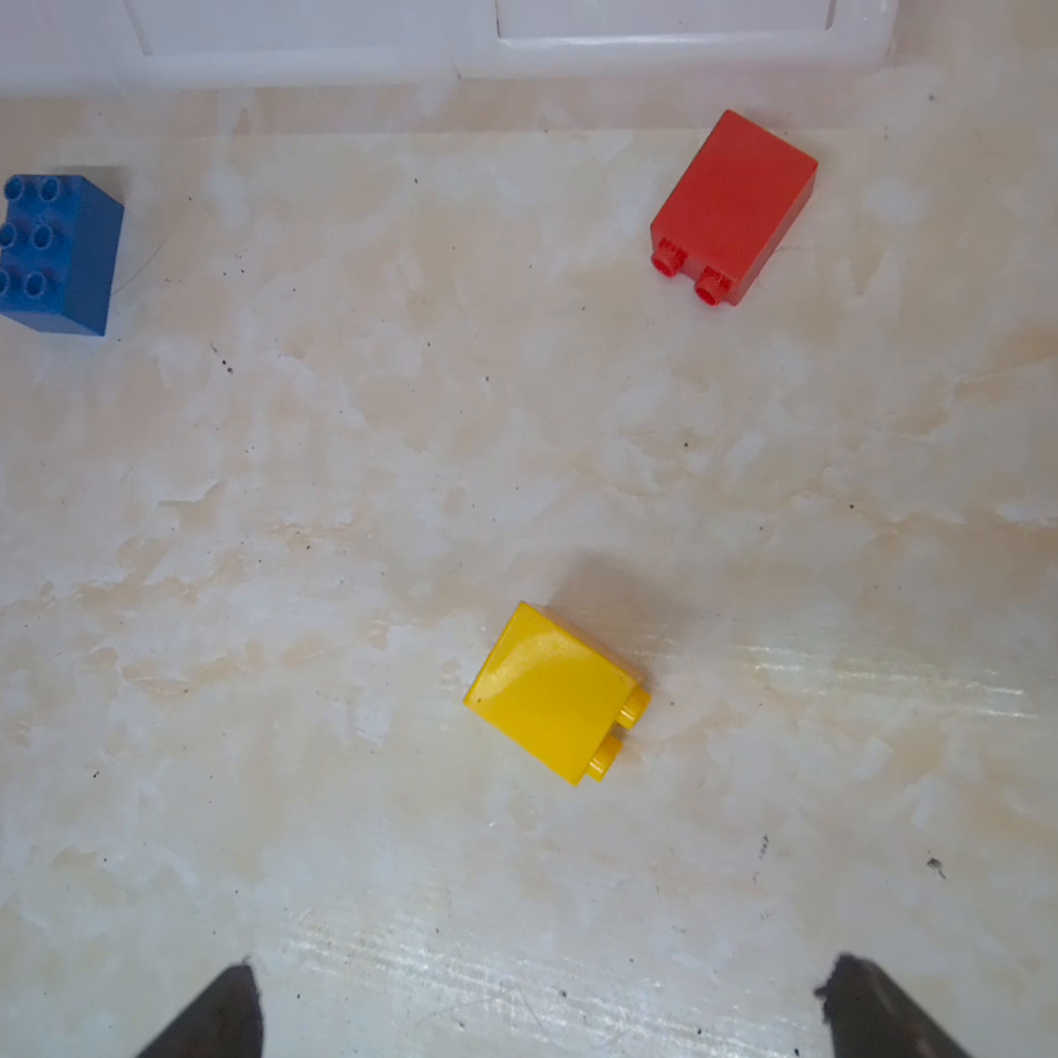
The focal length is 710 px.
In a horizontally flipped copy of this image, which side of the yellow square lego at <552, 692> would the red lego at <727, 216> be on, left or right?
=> Left.
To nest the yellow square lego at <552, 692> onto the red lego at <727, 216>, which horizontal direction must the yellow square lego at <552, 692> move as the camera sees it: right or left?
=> Right.
